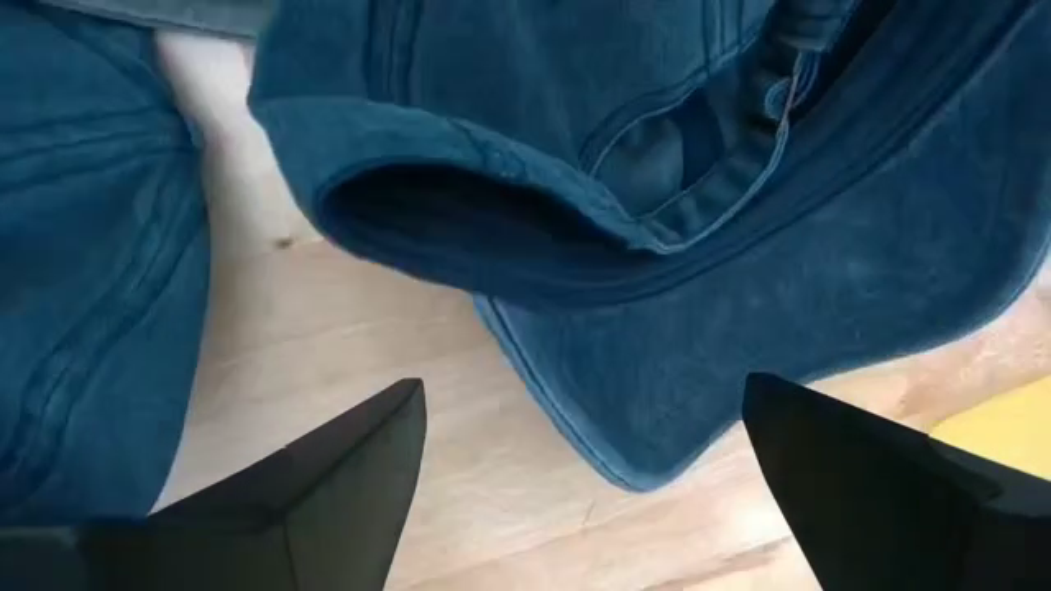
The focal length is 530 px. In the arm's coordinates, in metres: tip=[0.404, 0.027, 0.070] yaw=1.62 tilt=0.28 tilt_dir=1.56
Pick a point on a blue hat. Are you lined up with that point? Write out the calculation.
Blue hat: at (690, 247)
Going straight down, the gripper lands at: (497, 278)
Offset right in the image ≈ 0.056 m
Offset up in the image ≈ 0.013 m
Image right, in the arm's axes = (cos(yaw), sin(yaw)) = (cos(1.62), sin(1.62)) = (-0.049, 0.999)
Image up, in the arm's axes = (-sin(yaw), cos(yaw)) = (-0.999, -0.049)
Move = offset right * image right + offset up * image up = 0.056 * (-0.049, 0.999) + 0.013 * (-0.999, -0.049) = (-0.016, 0.055) m
Goal = tip + move = (0.404, 0.027) + (-0.016, 0.055) = (0.388, 0.082) m
Distance to move = sqrt((-0.016)^2 + 0.055^2) = 0.057 m
Lined up (within 0.02 m)? 0.057 >= 0.02, so no
